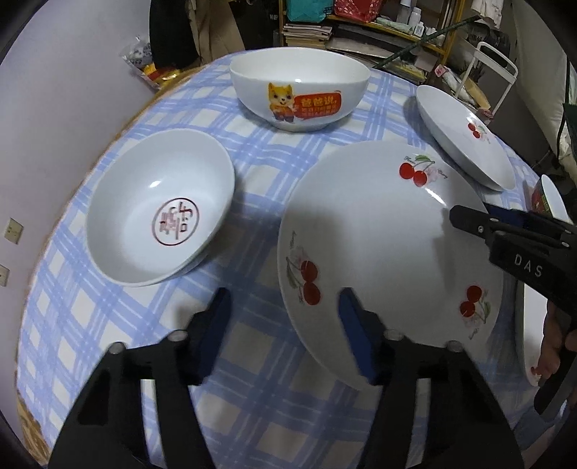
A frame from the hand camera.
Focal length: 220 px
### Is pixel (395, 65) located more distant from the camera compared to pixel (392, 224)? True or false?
True

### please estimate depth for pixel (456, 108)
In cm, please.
That's 22.8 cm.

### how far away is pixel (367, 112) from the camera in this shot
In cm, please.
Roughly 22.0 cm.

